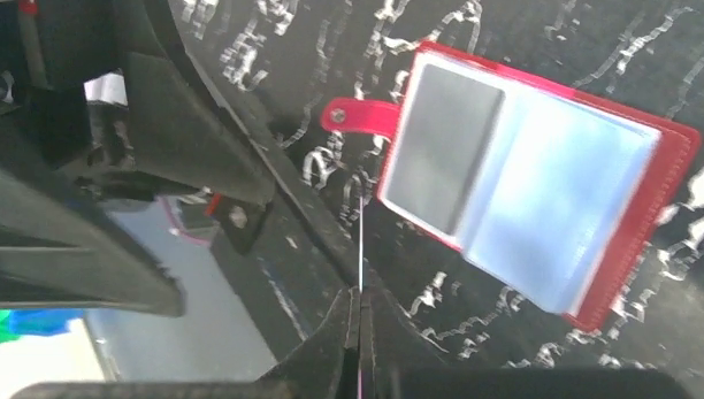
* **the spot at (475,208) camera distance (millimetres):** 270
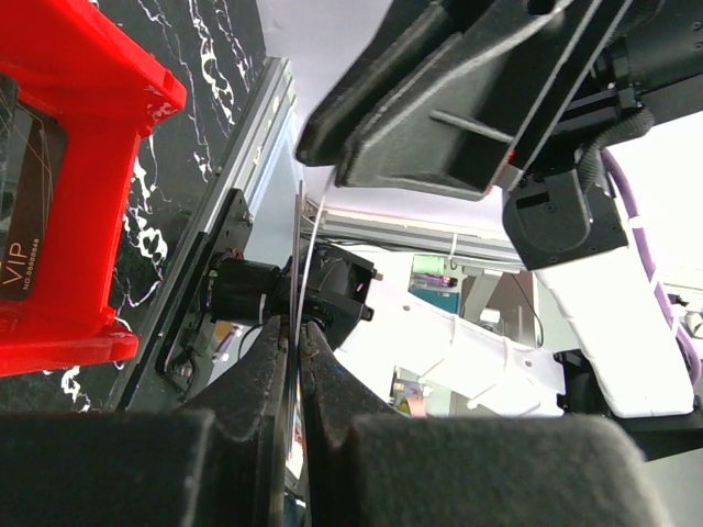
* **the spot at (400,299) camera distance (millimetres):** 421
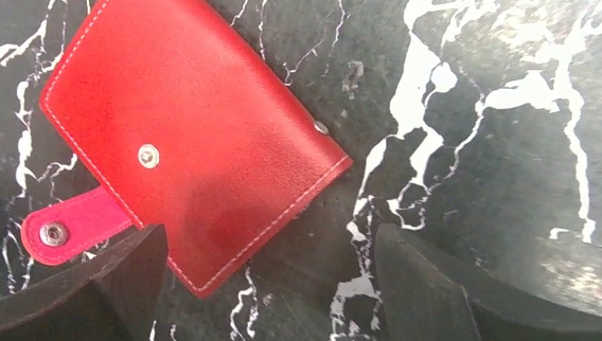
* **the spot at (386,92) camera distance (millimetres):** 153
